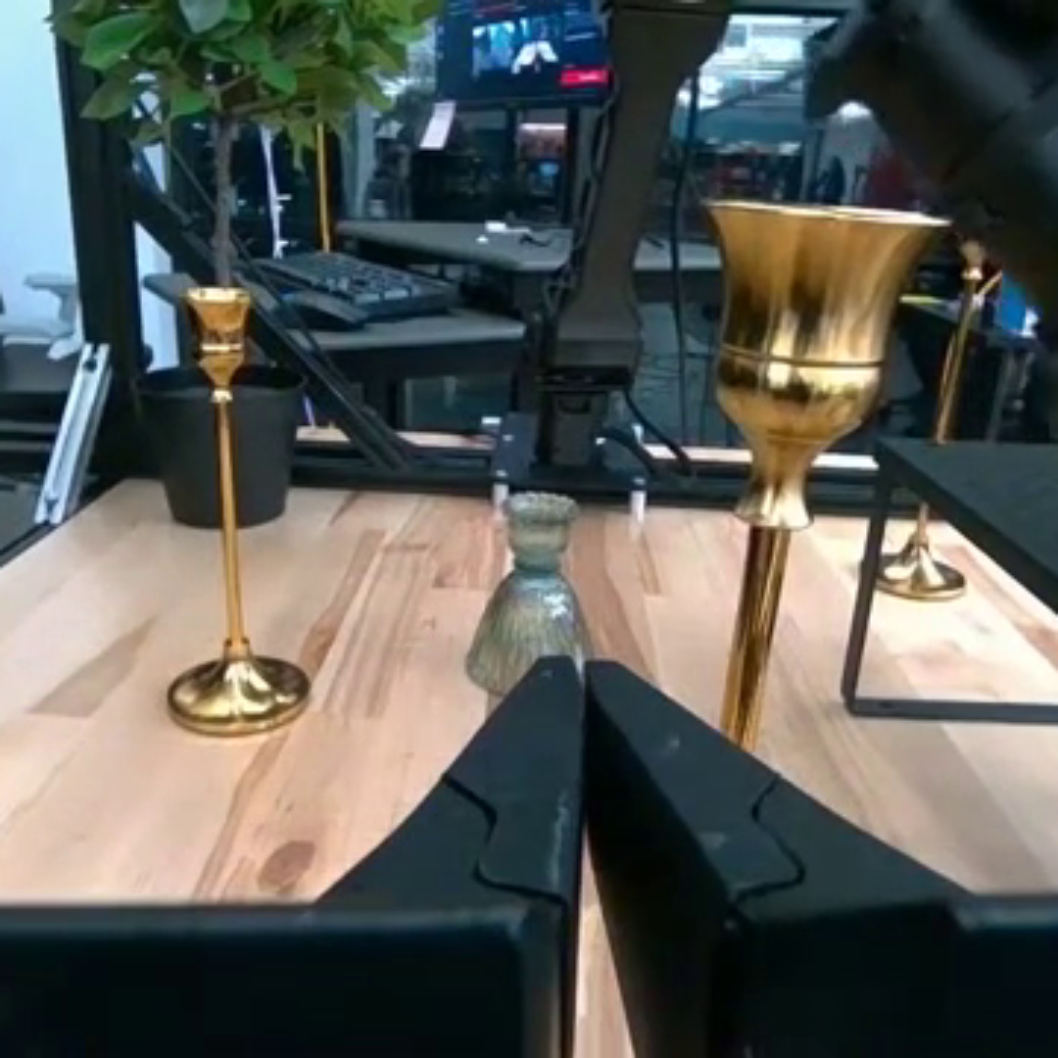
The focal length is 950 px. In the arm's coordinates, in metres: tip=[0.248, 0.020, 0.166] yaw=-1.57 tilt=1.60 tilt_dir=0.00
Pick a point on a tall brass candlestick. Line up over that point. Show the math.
Tall brass candlestick: at (239, 695)
Going straight down, the gripper lands: below the picture
Error right in the picture ≈ -0.133 m
Error up in the picture ≈ 0.304 m
Picture right, in the arm's axes = (cos(yaw), sin(yaw)) = (cos(-1.57), sin(-1.57)) = (0.001, -1.000)
Picture up, in the arm's axes = (-sin(yaw), cos(yaw)) = (1.000, 0.001)
Move = error right × picture right + error up × picture up = -0.133 × (0.001, -1.000) + 0.304 × (1.000, 0.001) = (0.304, 0.133) m
Goal = tip + move = (0.248, 0.020) + (0.304, 0.133) = (0.552, 0.153) m
Distance to move = √(0.304² + 0.133²) = 0.332 m
Lined up before moving (within 0.02 m)? 0.332 ≥ 0.02, so no
